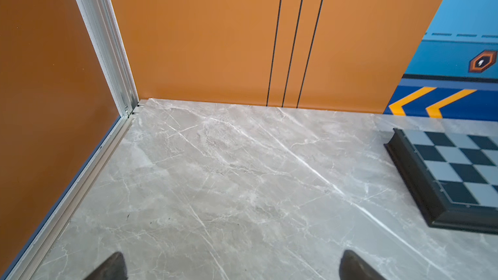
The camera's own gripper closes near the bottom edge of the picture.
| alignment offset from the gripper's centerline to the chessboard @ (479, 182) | right: 35 cm; down: 10 cm |
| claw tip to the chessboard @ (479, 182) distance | 41 cm |
